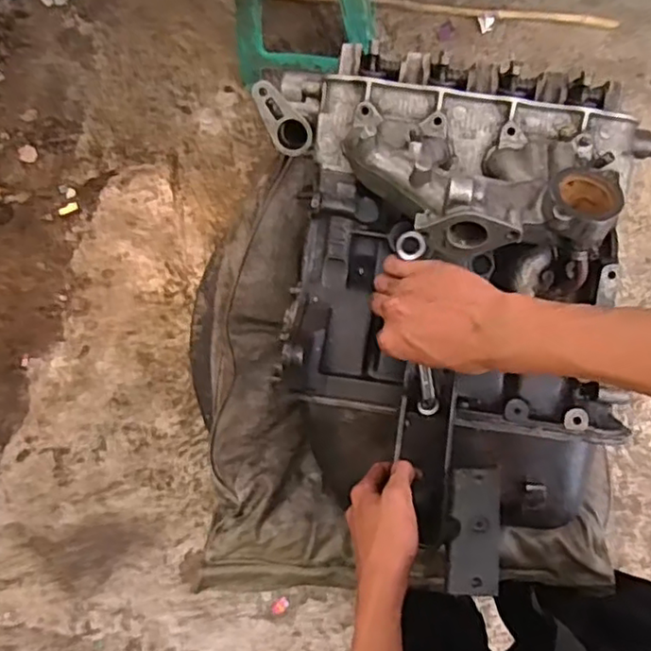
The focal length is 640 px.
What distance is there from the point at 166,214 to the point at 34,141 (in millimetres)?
330

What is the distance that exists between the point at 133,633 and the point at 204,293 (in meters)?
0.764

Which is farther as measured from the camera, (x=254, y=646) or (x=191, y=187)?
(x=191, y=187)

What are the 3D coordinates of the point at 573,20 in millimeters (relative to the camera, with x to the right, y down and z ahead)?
(596, -732, 1477)

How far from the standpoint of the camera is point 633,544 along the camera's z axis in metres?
1.255

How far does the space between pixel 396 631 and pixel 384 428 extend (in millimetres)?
219

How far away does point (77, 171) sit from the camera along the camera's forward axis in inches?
57.31

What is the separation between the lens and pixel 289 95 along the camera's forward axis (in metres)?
0.674

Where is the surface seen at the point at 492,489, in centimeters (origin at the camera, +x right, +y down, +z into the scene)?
(14.3, 14.0, 53.6)

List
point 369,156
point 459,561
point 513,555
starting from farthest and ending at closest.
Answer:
1. point 513,555
2. point 369,156
3. point 459,561

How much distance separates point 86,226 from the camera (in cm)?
144.0

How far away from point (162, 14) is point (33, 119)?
0.392 m

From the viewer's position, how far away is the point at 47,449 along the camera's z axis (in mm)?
1343

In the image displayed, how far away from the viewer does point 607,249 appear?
2.008 feet

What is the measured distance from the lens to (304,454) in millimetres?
767

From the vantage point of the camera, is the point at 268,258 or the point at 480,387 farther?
the point at 268,258

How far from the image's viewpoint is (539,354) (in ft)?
1.345

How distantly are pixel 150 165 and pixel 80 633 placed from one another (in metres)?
0.976

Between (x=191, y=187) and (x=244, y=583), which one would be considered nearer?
(x=244, y=583)

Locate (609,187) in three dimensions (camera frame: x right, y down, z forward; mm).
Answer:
(248, -120, 536)

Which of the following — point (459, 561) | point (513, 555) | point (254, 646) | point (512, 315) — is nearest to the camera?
point (512, 315)

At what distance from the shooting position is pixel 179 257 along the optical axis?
144.7cm

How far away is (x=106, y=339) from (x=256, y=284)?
2.222ft
